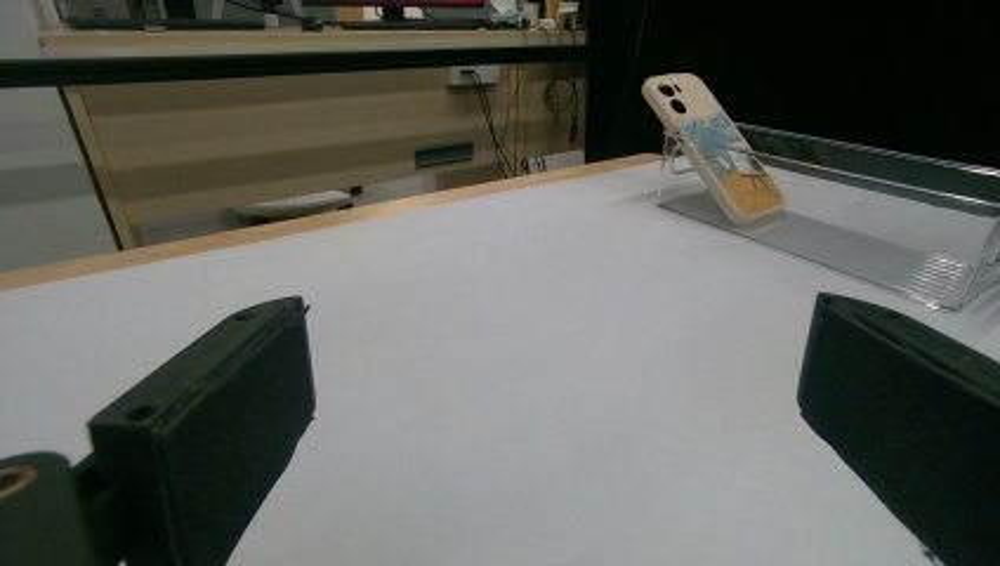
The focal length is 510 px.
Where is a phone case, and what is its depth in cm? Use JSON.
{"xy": [741, 185], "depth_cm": 46.3}
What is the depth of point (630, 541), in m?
0.183
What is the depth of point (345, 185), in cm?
152.1
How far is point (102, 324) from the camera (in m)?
0.310
